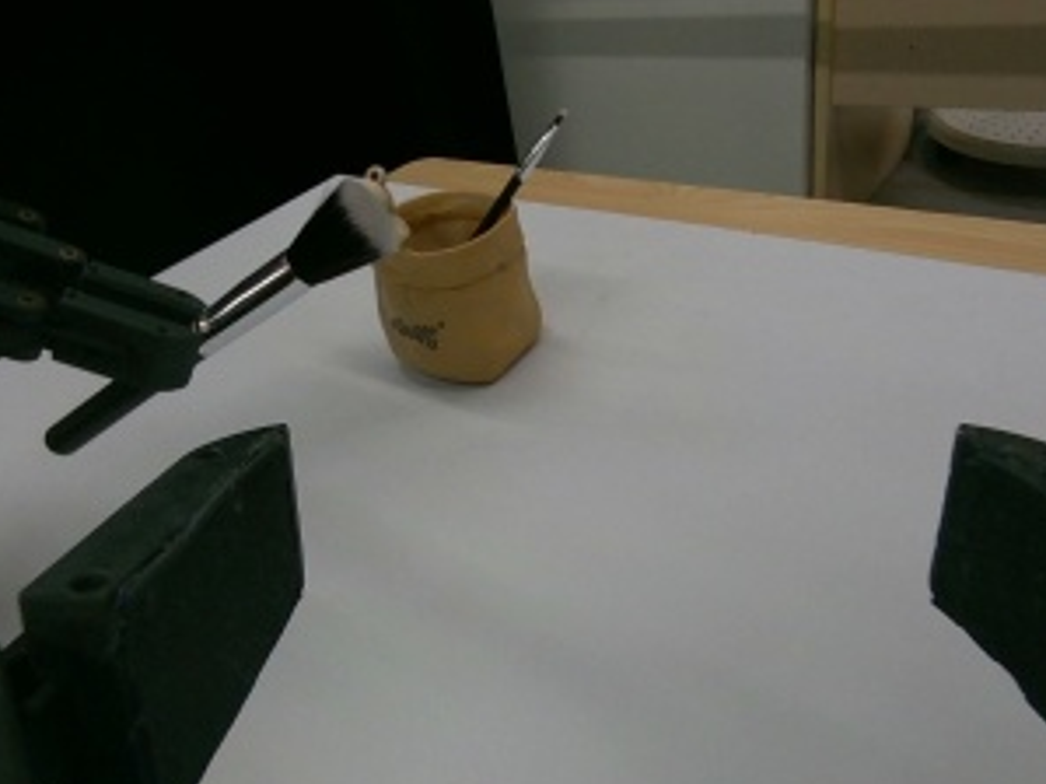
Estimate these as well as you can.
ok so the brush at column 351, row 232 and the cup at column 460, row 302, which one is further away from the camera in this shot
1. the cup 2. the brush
1
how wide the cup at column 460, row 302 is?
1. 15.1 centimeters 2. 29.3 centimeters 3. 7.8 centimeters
3
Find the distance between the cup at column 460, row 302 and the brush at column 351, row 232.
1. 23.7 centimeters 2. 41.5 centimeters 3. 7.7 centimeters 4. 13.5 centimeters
4
